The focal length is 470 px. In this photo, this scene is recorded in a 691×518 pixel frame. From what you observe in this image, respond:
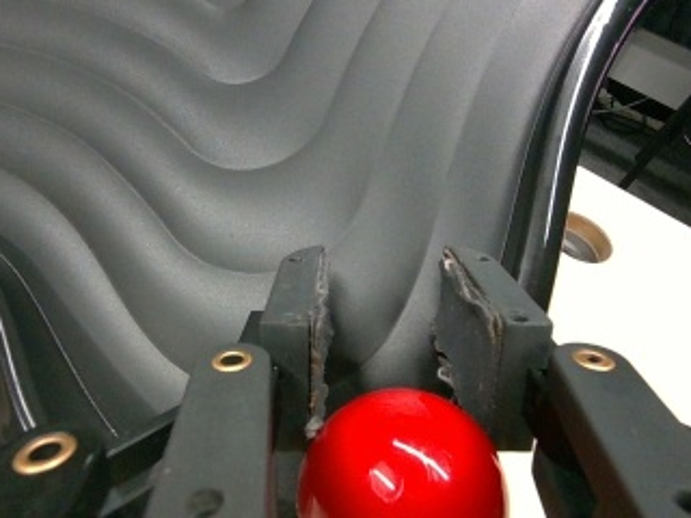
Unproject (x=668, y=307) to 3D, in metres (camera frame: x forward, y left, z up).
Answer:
(0.300, -0.207, -0.031)

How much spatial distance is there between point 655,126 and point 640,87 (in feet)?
1.180

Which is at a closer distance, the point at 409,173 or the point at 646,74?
the point at 409,173

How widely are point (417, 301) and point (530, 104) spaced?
0.059 metres

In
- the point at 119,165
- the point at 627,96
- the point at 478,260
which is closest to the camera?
the point at 478,260

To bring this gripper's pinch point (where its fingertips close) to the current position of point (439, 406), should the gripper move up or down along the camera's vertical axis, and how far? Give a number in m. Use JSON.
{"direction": "down", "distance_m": 0.019}

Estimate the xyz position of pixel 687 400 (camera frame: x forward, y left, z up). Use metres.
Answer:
(0.257, -0.188, -0.078)

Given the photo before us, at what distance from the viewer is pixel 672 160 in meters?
1.593

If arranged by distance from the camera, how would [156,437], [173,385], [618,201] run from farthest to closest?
[618,201] → [173,385] → [156,437]

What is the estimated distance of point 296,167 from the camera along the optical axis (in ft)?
0.569

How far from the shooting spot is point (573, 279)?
301 mm

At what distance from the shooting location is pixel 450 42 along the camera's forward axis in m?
0.146

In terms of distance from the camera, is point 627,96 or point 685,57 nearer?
point 685,57

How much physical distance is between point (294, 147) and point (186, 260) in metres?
0.057

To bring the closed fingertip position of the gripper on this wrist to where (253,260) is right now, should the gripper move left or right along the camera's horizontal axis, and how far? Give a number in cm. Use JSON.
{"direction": "left", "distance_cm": 4.1}

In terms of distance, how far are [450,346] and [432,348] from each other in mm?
21

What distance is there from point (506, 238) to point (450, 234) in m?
0.015

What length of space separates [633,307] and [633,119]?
1.702 meters

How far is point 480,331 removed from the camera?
0.082 m

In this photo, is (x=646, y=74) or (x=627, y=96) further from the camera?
(x=627, y=96)

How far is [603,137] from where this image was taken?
5.279ft

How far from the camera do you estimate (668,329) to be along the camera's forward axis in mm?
288

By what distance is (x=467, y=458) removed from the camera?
0.236 feet

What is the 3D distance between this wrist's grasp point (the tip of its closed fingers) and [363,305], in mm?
27

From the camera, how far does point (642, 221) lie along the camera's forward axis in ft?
1.160

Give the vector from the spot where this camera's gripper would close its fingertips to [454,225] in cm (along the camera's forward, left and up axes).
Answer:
(1.6, -2.2, 1.6)

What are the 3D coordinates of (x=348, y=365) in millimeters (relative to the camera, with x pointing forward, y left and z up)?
(133, -1, -30)
